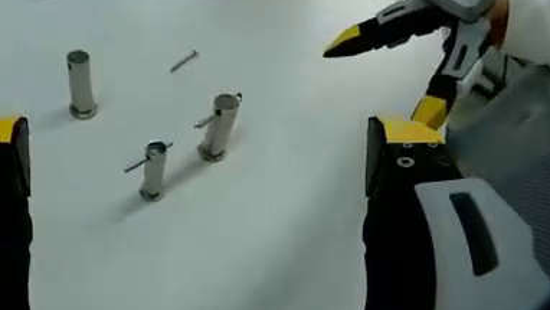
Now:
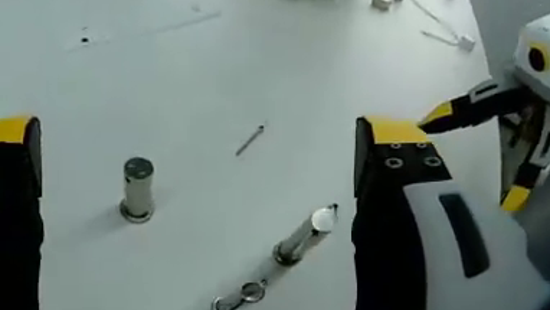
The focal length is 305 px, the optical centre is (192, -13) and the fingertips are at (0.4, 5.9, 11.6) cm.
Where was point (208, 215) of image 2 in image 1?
[142, 115]
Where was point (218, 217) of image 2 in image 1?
[151, 116]
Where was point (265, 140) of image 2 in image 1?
[198, 62]
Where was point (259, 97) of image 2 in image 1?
[197, 31]
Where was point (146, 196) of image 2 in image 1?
[87, 90]
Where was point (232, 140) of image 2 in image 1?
[168, 61]
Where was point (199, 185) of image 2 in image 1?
[137, 92]
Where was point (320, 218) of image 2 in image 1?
[223, 101]
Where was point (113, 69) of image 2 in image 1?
[69, 12]
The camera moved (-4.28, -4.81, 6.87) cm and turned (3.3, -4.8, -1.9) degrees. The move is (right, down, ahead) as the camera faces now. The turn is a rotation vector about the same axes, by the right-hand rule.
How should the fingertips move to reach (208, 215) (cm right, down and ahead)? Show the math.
In image 1: (142, 115)
Lens distortion: too large to triangulate
Estimated depth ≈ 19.4 cm
Right of the camera ≈ 1.2 cm
Down from the camera ≈ 18.3 cm
From the fingertips = (right, down, depth) - fingertips = (1.2, 18.3, 19.4) - (0.4, 5.9, 11.6) = (0.8, 12.4, 7.8) cm
If I closed now, would that point be between the fingertips? no
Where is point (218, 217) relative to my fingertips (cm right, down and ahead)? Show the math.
In image 1: (151, 116)
Lens distortion: too large to triangulate
Estimated depth ≈ 19.4 cm
Right of the camera ≈ 2.0 cm
Down from the camera ≈ 18.5 cm
From the fingertips = (right, down, depth) - fingertips = (2.0, 18.5, 19.4) - (0.4, 5.9, 11.6) = (1.6, 12.6, 7.8) cm
If I closed now, would that point be between the fingertips? no
